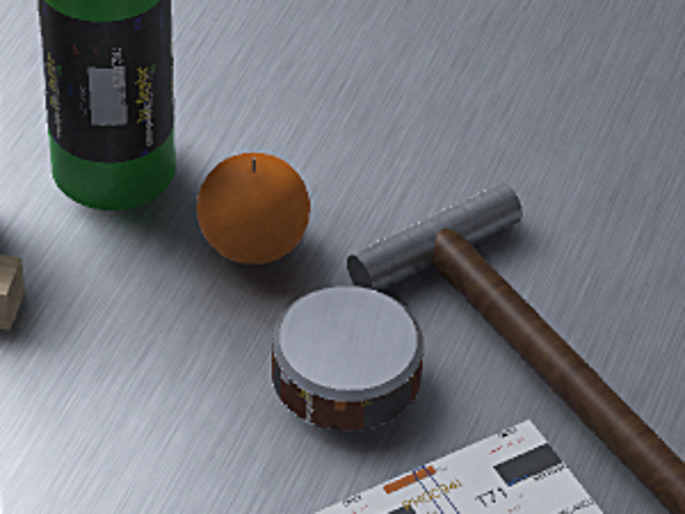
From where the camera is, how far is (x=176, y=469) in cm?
131.5

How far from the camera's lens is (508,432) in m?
1.313

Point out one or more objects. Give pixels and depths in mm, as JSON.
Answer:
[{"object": "bottle", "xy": [103, 1], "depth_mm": 1328}]

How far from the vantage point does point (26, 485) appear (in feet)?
4.278

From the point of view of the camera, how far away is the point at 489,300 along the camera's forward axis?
1378 millimetres

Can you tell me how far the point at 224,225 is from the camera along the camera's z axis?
1.383 meters

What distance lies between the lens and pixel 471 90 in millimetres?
1532

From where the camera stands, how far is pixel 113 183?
143.2 cm

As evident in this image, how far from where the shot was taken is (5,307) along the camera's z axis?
136.6 cm
